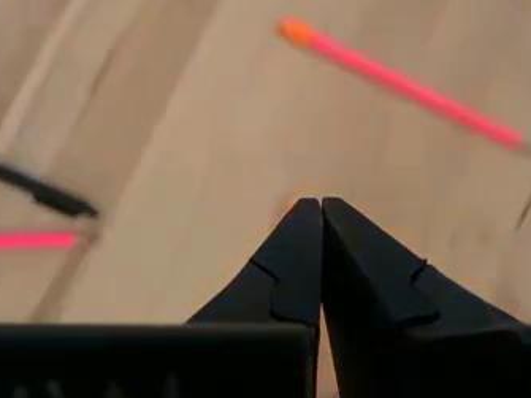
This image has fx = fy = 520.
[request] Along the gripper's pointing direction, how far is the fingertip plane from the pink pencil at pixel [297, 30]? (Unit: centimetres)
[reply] 25.4cm.
